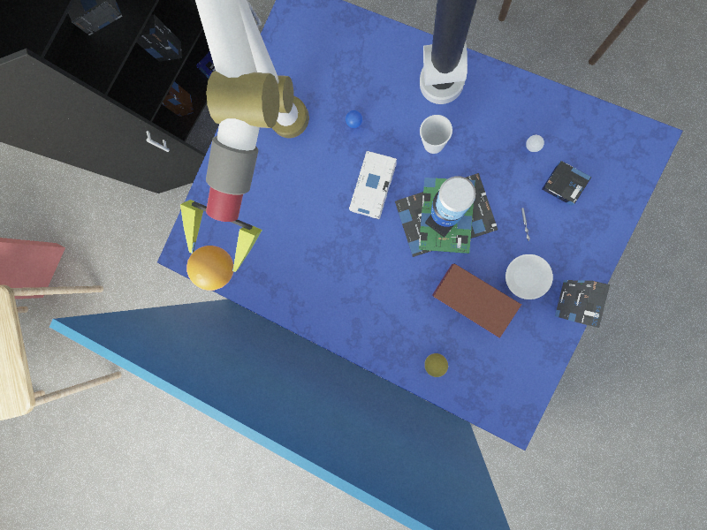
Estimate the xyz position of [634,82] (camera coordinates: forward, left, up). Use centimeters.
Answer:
(162.1, -104.3, 67.8)

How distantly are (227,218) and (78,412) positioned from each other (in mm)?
1677

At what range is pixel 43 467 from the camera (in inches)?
75.39

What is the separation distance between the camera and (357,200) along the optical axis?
108.5cm

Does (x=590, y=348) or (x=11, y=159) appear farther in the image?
(x=11, y=159)

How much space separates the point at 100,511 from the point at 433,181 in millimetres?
1970

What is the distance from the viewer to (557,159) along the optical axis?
1057 mm

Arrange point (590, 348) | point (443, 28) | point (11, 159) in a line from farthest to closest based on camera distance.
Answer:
point (11, 159) → point (590, 348) → point (443, 28)

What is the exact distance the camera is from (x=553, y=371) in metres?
1.044

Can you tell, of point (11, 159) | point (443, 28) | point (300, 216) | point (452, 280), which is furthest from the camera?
point (11, 159)

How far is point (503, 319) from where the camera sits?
0.983 m

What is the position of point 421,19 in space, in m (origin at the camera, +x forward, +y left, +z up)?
(1.739, -0.273, 0.978)

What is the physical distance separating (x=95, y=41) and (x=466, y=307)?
55.59 inches

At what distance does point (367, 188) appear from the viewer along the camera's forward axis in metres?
1.082

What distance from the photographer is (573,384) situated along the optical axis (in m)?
1.619

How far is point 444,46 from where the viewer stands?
83.5cm

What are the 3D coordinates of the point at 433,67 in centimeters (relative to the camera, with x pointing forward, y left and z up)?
(96.8, -17.8, 43.9)

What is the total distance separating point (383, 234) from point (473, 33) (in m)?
1.097

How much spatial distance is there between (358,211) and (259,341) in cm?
62.8

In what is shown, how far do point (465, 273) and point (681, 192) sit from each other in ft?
3.755

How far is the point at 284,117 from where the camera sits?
106.1 centimetres

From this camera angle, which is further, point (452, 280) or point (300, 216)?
point (300, 216)
